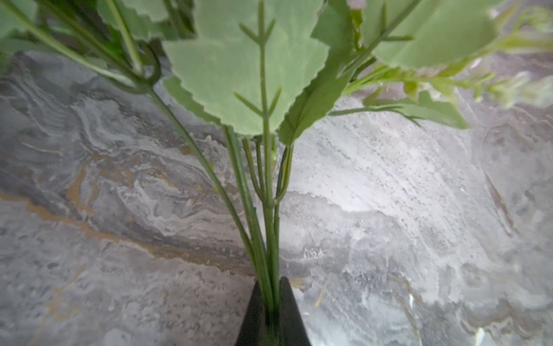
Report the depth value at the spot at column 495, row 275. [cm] I'd estimate 14.3 cm.
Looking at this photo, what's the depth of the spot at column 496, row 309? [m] Somewhere near 0.139 m.
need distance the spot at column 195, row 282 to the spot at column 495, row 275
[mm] Around 210 mm, point to point.
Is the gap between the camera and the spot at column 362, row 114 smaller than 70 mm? no
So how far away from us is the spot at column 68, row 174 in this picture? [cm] It's 8.6 cm away.
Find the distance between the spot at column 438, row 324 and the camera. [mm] Depth: 125 mm.
